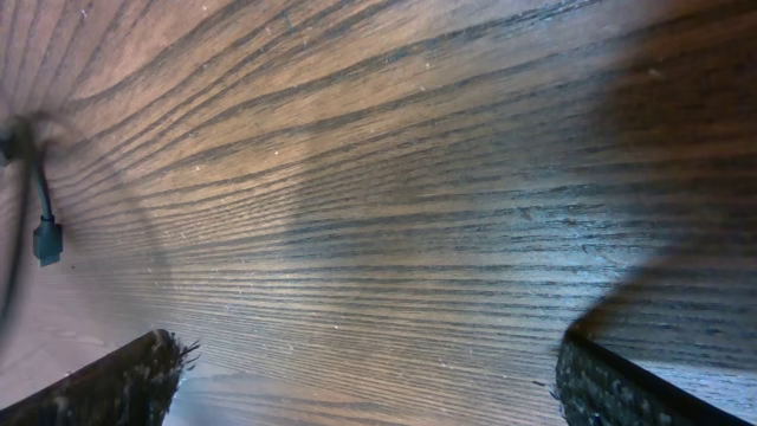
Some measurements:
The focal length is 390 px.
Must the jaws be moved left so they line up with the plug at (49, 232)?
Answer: Yes
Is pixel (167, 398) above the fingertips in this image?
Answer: No.
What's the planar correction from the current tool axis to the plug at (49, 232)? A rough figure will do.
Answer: Go 22 centimeters to the left and 5 centimeters down.
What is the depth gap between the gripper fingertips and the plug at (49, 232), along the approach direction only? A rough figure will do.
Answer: 15 centimeters more.
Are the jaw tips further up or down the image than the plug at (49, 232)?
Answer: The jaw tips are further down in the image.
